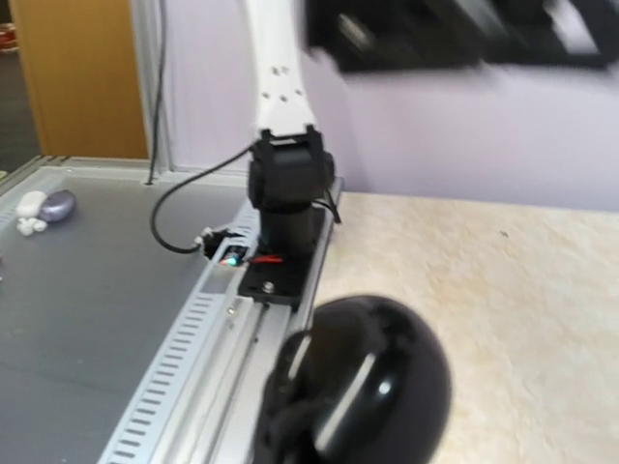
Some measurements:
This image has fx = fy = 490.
The surface at column 221, row 217 is at a depth of 26.2 inches.
When the surface at column 238, row 274 and the surface at column 119, row 381 are compared by distance to the camera, the closer is the surface at column 119, row 381.
Measured from the camera, the surface at column 539, row 98 is 25.6 inches away.
The actual distance between the surface at column 119, row 381 and the surface at column 539, row 98 is close to 25.2 inches.
Of the pair the surface at column 345, row 205 and the surface at column 486, row 374, the one farther out is the surface at column 345, row 205.
